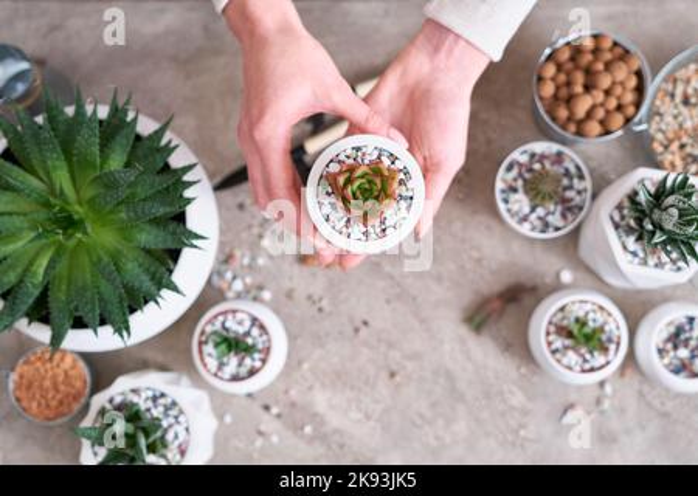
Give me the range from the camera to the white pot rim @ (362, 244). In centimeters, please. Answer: 77
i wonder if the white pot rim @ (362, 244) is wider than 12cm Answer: nope
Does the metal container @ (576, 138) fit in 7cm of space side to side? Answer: nope
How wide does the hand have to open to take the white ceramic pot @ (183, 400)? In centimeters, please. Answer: 11
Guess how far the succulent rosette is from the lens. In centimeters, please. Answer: 74
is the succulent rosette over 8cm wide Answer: nope
